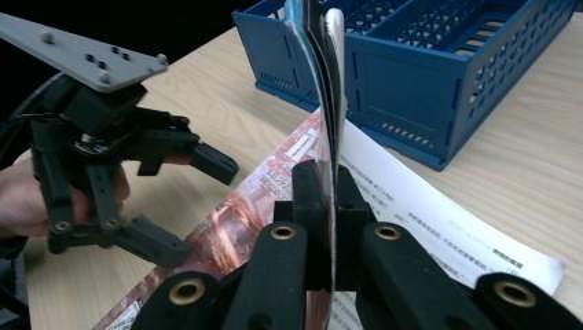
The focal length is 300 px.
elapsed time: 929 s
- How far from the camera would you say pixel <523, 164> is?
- Approx. 22.5 cm
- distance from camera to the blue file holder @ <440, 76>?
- Approx. 19.3 cm
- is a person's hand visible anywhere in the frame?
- Yes, at the left edge.
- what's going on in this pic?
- A black gripper holds a thin booklet upright over printed sheets on a wooden table, with a second hand-held gripper on the left and a blue plastic basket behind.
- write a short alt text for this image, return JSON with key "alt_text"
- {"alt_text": "Black gripper pinching a thin booklet above printed papers on a wooden table, near a blue slotted basket and another gripper"}
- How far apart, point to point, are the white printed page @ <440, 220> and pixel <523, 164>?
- Approx. 8.4 cm
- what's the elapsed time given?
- 929 s
